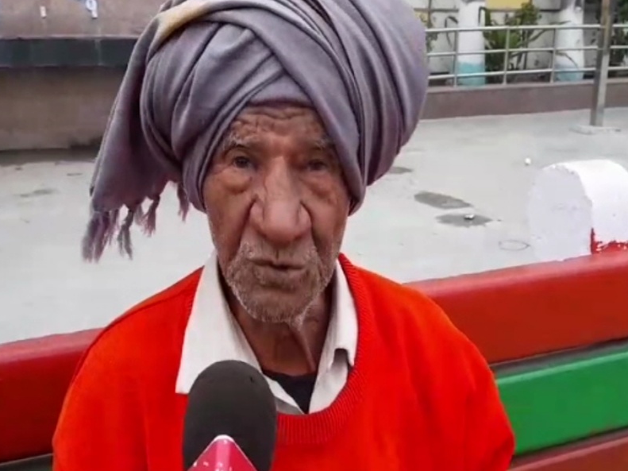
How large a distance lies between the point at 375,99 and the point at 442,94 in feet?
33.2

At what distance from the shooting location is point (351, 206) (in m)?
1.18

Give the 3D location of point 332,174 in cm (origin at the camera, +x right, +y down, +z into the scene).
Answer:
(2, -8, 111)

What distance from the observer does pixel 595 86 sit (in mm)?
10094

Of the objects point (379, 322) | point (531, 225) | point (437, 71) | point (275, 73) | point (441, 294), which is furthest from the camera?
point (437, 71)

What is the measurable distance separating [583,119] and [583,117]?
18cm

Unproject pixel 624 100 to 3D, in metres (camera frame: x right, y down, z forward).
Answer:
(4.25, -1.85, 12.44)

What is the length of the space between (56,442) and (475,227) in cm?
494

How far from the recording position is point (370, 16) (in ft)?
3.59

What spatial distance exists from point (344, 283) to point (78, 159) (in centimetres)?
723

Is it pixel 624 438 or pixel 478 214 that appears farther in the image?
pixel 478 214

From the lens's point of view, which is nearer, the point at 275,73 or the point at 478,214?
the point at 275,73

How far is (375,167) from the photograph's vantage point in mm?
1194

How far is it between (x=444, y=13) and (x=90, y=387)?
13.3m

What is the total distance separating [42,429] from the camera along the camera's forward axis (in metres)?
1.39

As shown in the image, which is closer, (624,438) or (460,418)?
(460,418)

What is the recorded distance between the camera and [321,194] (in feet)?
3.63

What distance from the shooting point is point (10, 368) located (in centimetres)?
135

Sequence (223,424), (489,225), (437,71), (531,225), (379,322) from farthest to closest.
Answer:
(437,71)
(489,225)
(531,225)
(379,322)
(223,424)

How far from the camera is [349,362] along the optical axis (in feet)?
4.04

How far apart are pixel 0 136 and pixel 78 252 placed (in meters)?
3.65

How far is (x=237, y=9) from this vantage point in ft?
3.45

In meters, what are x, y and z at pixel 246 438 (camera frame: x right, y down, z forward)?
(-0.06, 0.18, 0.79)
